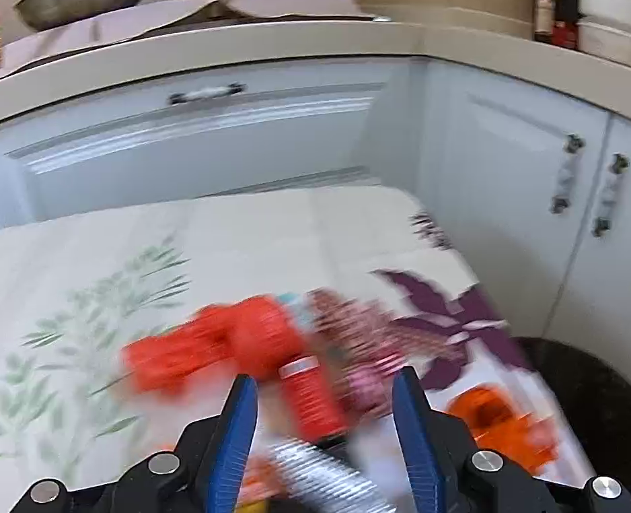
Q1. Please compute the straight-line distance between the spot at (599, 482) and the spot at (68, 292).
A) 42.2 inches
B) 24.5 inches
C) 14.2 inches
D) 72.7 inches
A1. C)

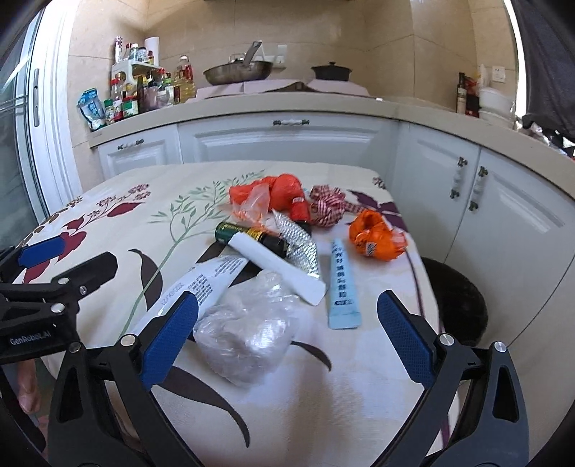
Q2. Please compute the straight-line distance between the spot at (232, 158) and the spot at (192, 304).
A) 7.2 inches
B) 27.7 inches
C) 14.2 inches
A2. B)

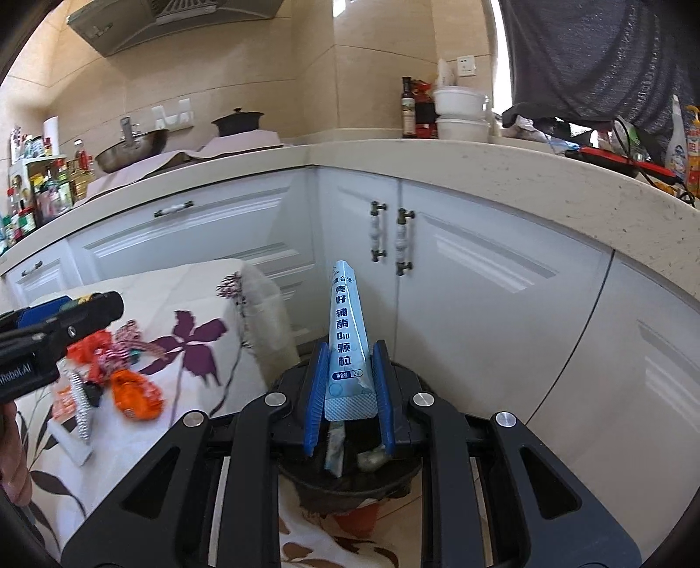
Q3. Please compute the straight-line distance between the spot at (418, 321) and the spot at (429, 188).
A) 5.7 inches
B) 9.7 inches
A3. B)

